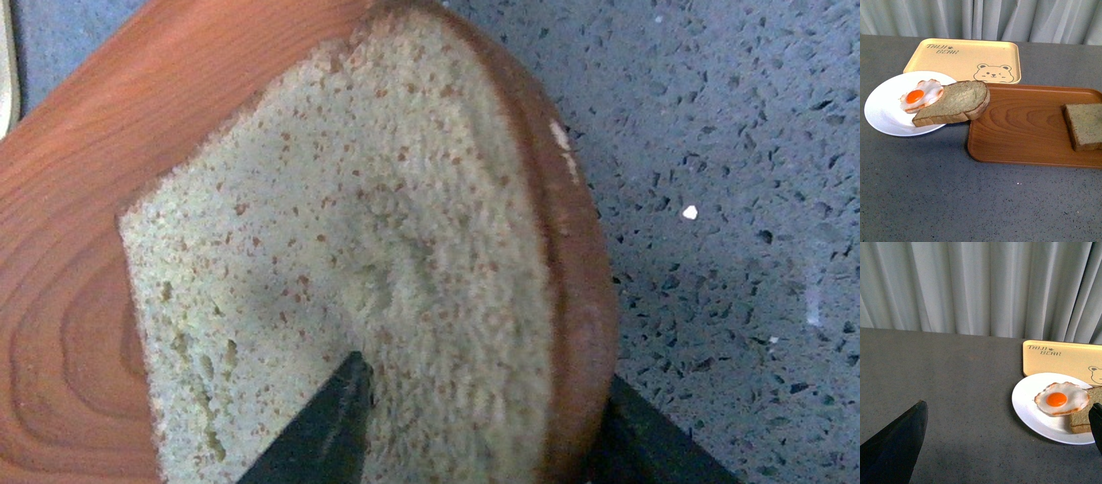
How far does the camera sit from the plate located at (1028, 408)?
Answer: approximately 0.422 metres
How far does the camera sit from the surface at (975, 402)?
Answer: approximately 0.448 metres
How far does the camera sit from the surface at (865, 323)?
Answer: approximately 0.805 metres
